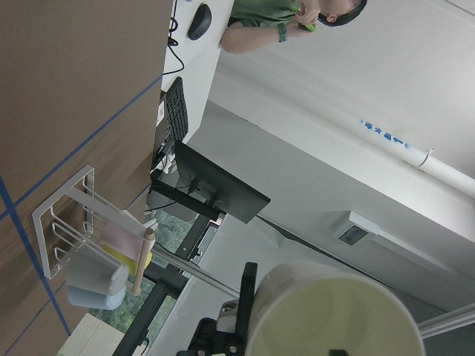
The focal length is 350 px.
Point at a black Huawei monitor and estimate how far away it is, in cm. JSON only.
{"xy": [228, 193], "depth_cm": 109.2}
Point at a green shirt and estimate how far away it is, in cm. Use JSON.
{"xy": [253, 12], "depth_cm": 135.6}
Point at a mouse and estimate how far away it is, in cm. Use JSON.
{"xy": [202, 20], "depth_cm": 100.8}
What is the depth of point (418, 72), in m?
2.370
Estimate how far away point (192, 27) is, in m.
1.013
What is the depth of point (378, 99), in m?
2.620
